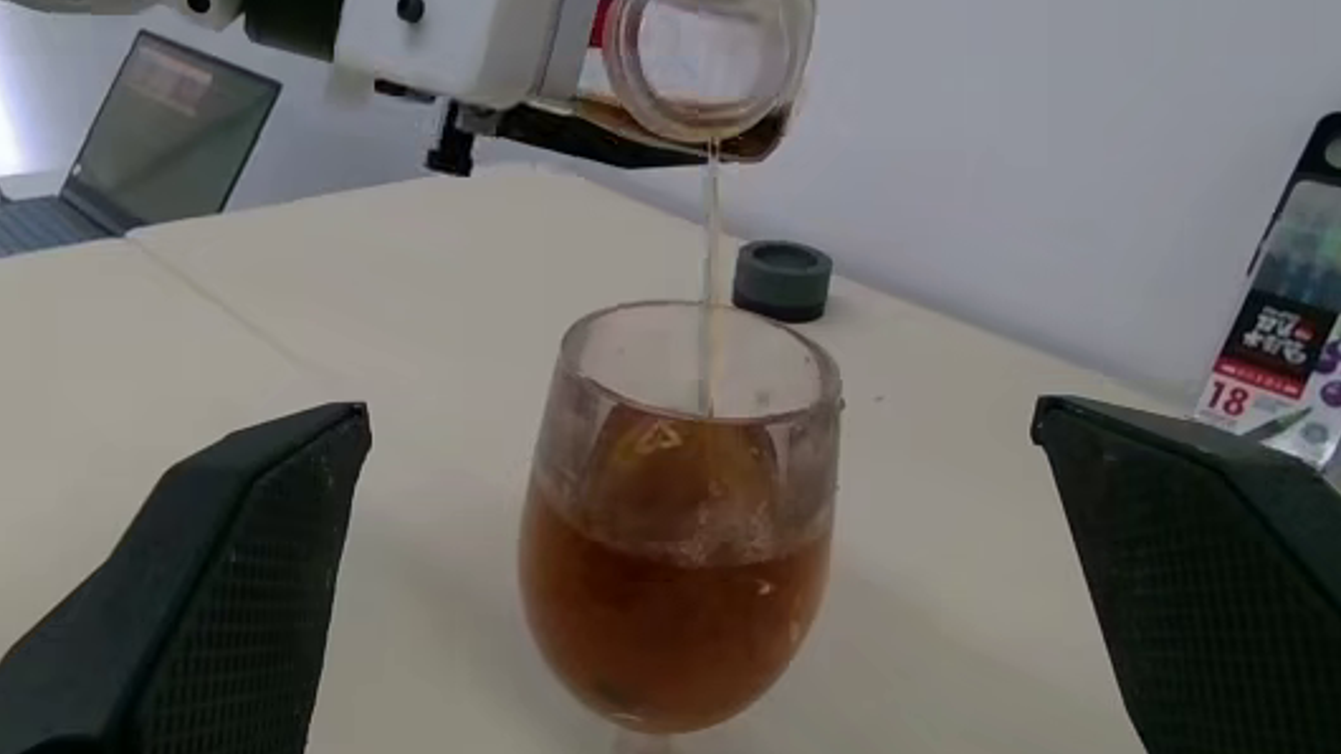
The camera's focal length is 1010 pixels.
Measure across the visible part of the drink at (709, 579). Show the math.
Actual size ≈ 6.3 cm
Opposite edges: (521, 552), (822, 596)
Apparent size = √((822 - 521)² + (596 - 552)²) = 304 px
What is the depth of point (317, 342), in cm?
55.8
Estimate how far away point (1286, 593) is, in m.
0.066
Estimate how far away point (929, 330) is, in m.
0.644
